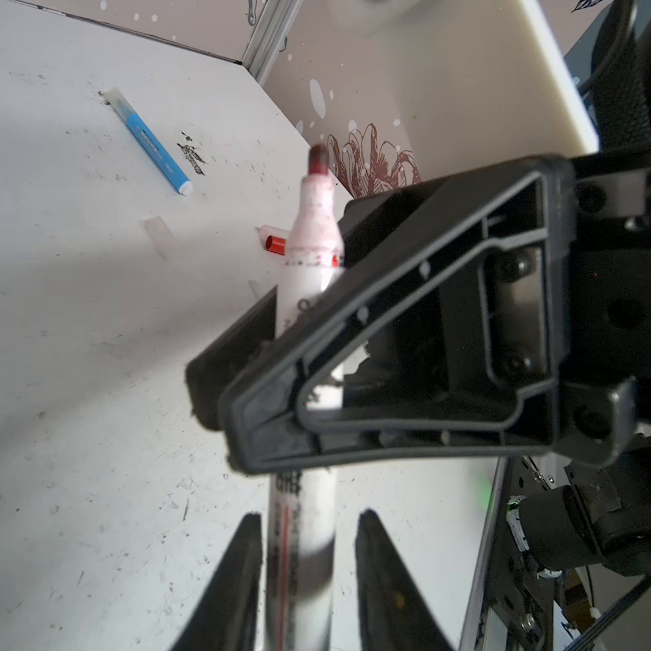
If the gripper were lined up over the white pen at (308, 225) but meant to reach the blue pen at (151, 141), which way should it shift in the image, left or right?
left
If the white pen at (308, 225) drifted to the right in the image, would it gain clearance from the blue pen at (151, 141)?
yes
